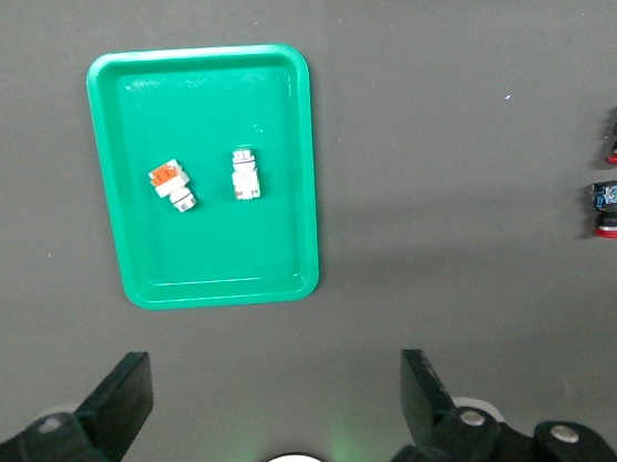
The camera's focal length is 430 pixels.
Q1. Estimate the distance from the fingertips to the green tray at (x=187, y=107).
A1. about 44.9 centimeters

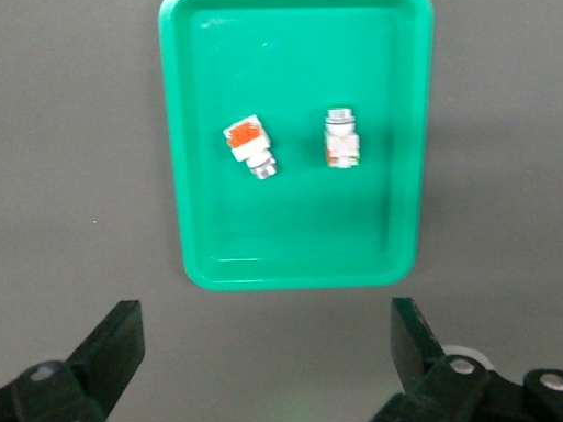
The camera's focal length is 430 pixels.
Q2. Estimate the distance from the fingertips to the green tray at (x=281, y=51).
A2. about 33.2 centimeters

